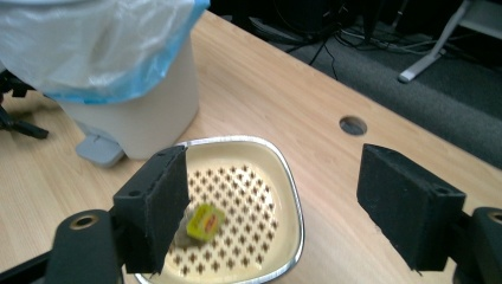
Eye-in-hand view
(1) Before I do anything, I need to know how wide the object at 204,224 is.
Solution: That'd be about 3 cm.
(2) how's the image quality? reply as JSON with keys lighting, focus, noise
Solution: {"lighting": "indoor, bright on the table and dark in the background", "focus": "slightly soft", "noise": "some grain"}
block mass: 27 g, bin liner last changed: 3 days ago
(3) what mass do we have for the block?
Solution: 27 g
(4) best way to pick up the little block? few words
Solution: Grip opposite sides gently, lift straight up.
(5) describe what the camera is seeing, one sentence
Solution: Two black gripper fingers reach over a wooden table holding a cream tray with a dark pattern and a small yellow-green block in it, next to a white pedal bin with a bag liner.
